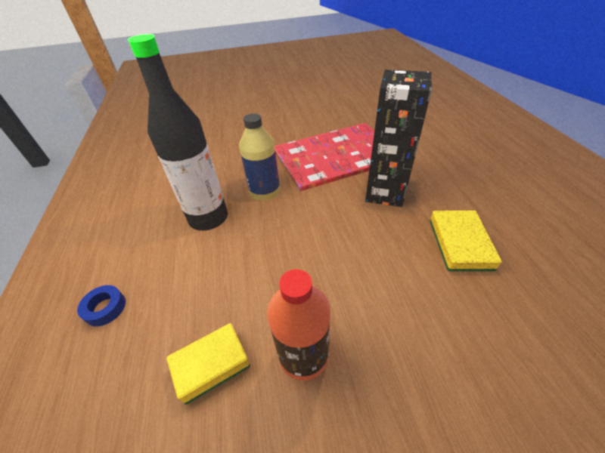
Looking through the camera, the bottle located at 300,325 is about 29.3 centimetres away.
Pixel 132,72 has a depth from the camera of 114.5 centimetres.
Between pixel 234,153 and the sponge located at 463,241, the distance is 52.4 centimetres.
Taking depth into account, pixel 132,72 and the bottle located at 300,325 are 124.6 centimetres apart.
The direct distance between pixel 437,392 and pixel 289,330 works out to 20.8 centimetres.
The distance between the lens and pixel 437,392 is 36.4 centimetres.
